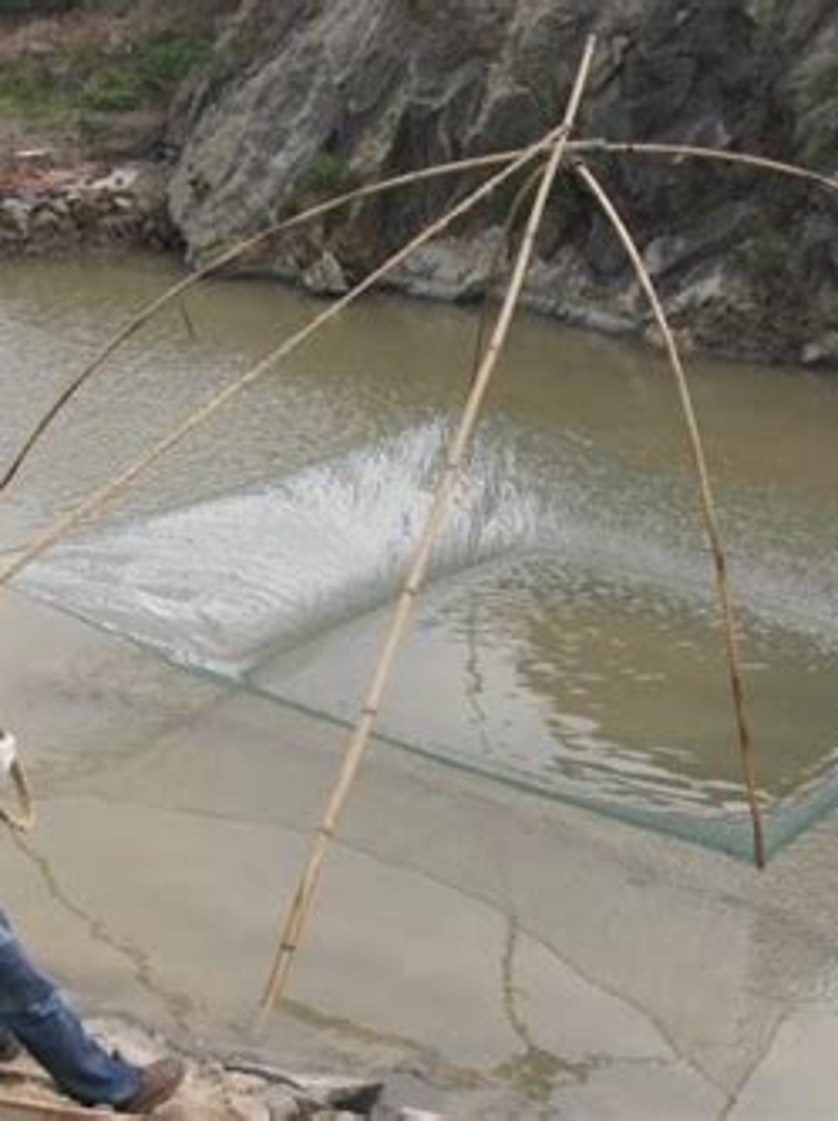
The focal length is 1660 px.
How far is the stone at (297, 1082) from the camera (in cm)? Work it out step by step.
Endpoints: (225, 1069), (382, 1092)
Real span ≈ 33.2 cm
Apparent span = sqrt((382 - 225)^2 + (1092 - 1069)^2) = 159 px
Distance from the camera = focal length * real span / apparent span = 1660 * 33.2 / 159 = 346.6 cm
